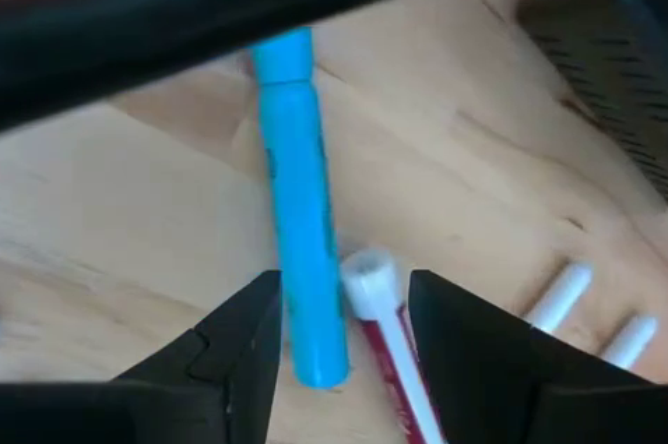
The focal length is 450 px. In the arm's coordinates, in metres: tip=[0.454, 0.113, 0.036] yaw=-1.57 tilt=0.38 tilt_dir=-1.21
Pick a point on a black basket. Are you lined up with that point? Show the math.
Black basket: pixel (639, 24)
Spot straight below the gripper: (314, 263)
Gap right in the picture ≈ 0.075 m
Gap up in the picture ≈ 0.064 m
Picture right, in the arm's axes = (cos(yaw), sin(yaw)) = (cos(-1.57), sin(-1.57)) = (0.001, -1.000)
Picture up, in the arm's axes = (-sin(yaw), cos(yaw)) = (1.000, 0.001)
Move = gap right · picture right + gap up · picture up = 0.075 · (0.001, -1.000) + 0.064 · (1.000, 0.001) = (0.064, -0.075) m
Target = tip + move = (0.454, 0.113) + (0.064, -0.075) = (0.518, 0.038) m
Distance to move = √(0.064² + (-0.075)²) = 0.099 m
Lined up (within 0.02 m)? 0.099 ≥ 0.02, so no
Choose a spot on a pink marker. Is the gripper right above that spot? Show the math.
Pink marker: pixel (369, 267)
Spot straight below the gripper: (314, 263)
Gap right in the picture ≈ 0.021 m
Gap up in the picture ≈ -0.006 m
Picture right, in the arm's axes = (cos(yaw), sin(yaw)) = (cos(-1.57), sin(-1.57)) = (0.001, -1.000)
Picture up, in the arm's axes = (-sin(yaw), cos(yaw)) = (1.000, 0.001)
Move = gap right · picture right + gap up · picture up = 0.021 · (0.001, -1.000) + (-0.006) · (1.000, 0.001) = (-0.006, -0.021) m
Target = tip + move = (0.454, 0.113) + (-0.006, -0.021) = (0.448, 0.092) m
Distance to move = √((-0.006)² + (-0.021)²) = 0.022 m
Lined up (within 0.02 m)? 0.022 ≥ 0.02, so no
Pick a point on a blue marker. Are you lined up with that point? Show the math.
Blue marker: pixel (282, 55)
Spot straight below the gripper: (314, 263)
Gap right in the picture ≈ -0.008 m
Gap up in the picture ≈ 0.057 m
Picture right, in the arm's axes = (cos(yaw), sin(yaw)) = (cos(-1.57), sin(-1.57)) = (0.001, -1.000)
Picture up, in the arm's axes = (-sin(yaw), cos(yaw)) = (1.000, 0.001)
Move = gap right · picture right + gap up · picture up = -0.008 · (0.001, -1.000) + 0.057 · (1.000, 0.001) = (0.057, 0.008) m
Target = tip + move = (0.454, 0.113) + (0.057, 0.008) = (0.511, 0.121) m
Distance to move = √(0.057² + 0.008²) = 0.058 m
Lined up (within 0.02 m)? 0.058 ≥ 0.02, so no
